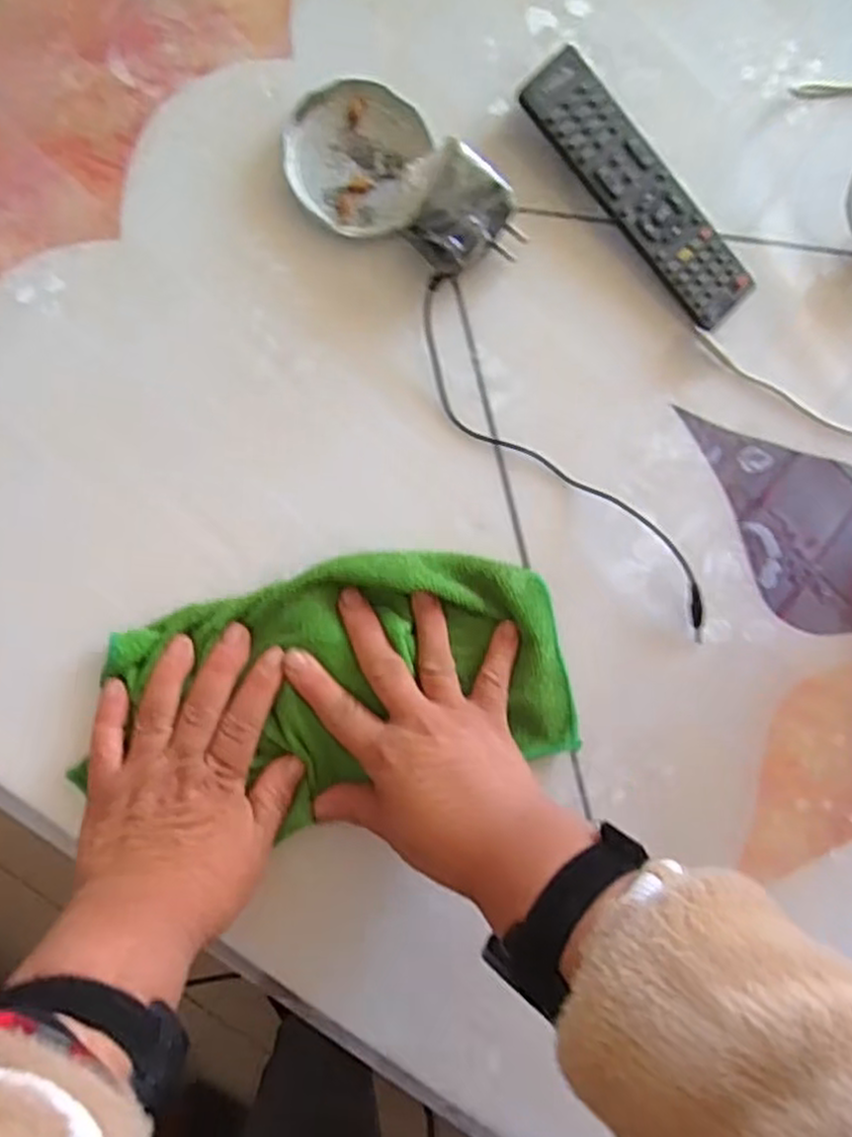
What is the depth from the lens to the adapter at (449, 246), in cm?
41.6
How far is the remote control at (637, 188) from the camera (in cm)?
42.5
